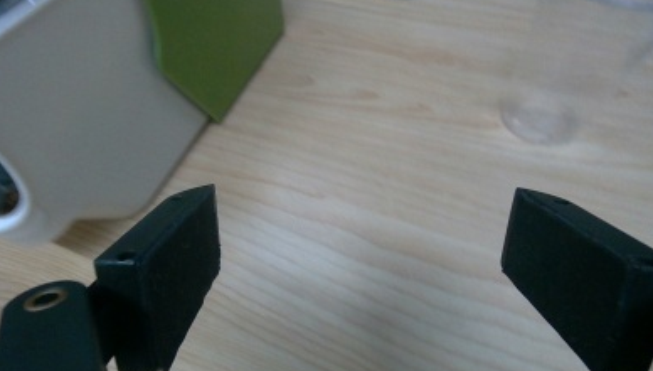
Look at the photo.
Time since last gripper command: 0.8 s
How far does the camera sit from the point located at (76,115)? -> The camera is 150 mm from the point located at (76,115).
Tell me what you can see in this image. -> Two dark gripper fingers are spread apart over a light wood-grain surface, with a pale grey and green object at the upper left and something clear and transparent at the upper right.
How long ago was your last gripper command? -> 0.8 s
the depth at the surface at (611,275)? -> Approximately 64 mm.
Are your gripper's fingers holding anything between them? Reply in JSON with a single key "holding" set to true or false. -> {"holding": false}
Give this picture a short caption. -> Open gripper above a wooden table
At what distance from the camera does the point located at (212,39) appear? -> Somewhere near 217 mm.
